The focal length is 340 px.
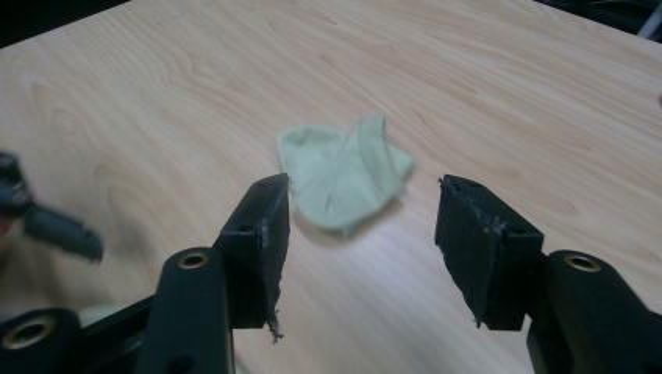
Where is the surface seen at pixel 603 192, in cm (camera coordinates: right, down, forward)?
(19.2, 0.4, 23.7)

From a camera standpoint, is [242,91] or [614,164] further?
[242,91]

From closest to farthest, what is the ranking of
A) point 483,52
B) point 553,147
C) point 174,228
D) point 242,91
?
point 174,228 → point 553,147 → point 242,91 → point 483,52

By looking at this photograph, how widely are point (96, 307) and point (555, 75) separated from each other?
0.408 metres

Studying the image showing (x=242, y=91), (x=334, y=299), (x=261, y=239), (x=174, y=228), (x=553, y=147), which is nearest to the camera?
(x=261, y=239)

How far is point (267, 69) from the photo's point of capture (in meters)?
0.336

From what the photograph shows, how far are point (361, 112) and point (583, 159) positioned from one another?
0.572 feet

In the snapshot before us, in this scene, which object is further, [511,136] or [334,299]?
[511,136]

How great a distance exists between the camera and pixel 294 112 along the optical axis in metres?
0.296

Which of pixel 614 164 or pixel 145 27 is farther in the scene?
pixel 145 27

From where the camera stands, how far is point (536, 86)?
30.7 cm

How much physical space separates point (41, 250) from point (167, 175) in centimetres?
9.2

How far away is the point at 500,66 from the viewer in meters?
0.327

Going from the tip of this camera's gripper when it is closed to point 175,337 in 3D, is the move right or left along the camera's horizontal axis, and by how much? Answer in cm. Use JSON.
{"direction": "left", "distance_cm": 3.2}

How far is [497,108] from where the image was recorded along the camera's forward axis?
0.291m

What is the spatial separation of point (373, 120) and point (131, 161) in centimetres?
19.3

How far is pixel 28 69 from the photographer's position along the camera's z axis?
349 mm

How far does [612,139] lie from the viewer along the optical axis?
0.266m

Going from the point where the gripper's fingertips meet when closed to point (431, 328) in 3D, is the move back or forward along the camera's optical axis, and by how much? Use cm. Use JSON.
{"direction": "forward", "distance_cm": 7.6}

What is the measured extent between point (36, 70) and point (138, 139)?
17.5 centimetres

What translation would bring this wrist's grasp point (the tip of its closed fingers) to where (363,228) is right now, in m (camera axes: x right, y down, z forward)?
(0.013, 0.021, 0.114)

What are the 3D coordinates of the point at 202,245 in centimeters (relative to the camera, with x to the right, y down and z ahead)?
(-8.4, 3.9, 22.3)

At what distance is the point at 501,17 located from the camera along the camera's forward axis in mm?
379

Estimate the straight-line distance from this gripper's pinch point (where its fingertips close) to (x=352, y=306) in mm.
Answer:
105

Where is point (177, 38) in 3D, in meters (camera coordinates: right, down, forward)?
(-0.171, -0.166, 0.376)

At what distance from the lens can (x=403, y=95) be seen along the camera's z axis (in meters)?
0.305

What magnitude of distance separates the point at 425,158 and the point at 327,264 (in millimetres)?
113
